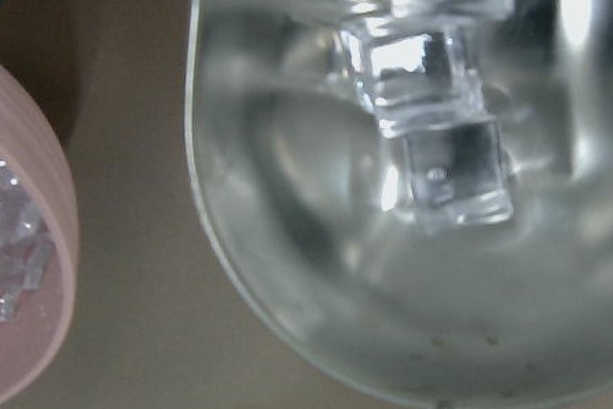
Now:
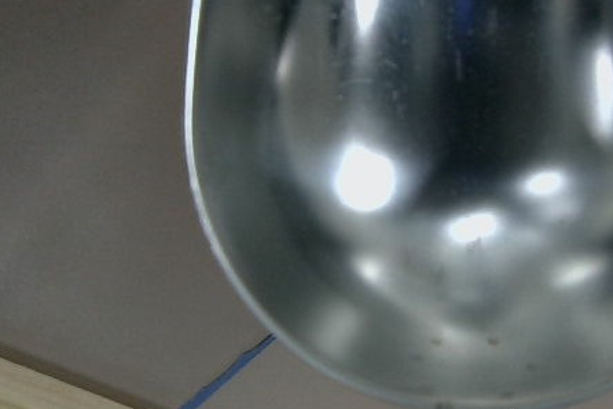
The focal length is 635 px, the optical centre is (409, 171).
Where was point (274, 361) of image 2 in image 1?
out of view
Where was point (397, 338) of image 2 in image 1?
moved
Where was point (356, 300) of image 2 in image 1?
moved
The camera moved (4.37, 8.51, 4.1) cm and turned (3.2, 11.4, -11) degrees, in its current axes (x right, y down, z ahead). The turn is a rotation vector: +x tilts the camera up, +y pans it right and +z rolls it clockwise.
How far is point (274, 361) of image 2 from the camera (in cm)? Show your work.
Match in image 1: out of view, so can't triangulate
Estimated depth ≈ 45.1 cm
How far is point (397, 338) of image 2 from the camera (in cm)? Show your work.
Match in image 1: it moved, so can't triangulate
Estimated depth ≈ 11.0 cm
